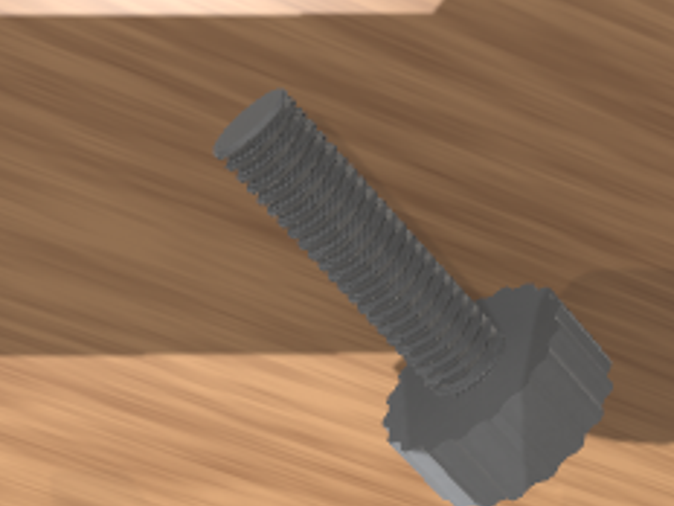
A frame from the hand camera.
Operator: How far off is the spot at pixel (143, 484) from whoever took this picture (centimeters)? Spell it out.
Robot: Sixteen centimetres.
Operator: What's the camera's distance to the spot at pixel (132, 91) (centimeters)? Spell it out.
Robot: Fourteen centimetres.
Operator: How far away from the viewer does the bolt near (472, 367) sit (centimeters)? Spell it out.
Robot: Fourteen centimetres.
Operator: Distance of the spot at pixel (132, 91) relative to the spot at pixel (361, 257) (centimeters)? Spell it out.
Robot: Three centimetres.
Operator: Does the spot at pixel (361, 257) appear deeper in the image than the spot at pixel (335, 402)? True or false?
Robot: False.
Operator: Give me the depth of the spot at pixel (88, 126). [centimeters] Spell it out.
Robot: Fourteen centimetres.
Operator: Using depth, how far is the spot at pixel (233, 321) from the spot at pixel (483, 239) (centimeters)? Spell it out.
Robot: Three centimetres.
